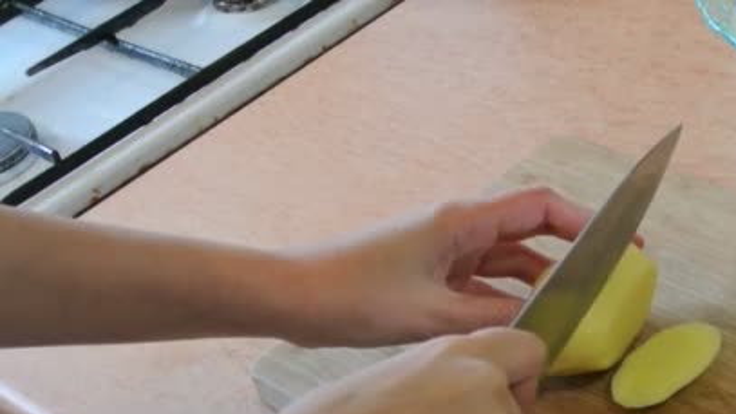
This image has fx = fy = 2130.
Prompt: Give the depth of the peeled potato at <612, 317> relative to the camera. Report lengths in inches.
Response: 35.8 inches.

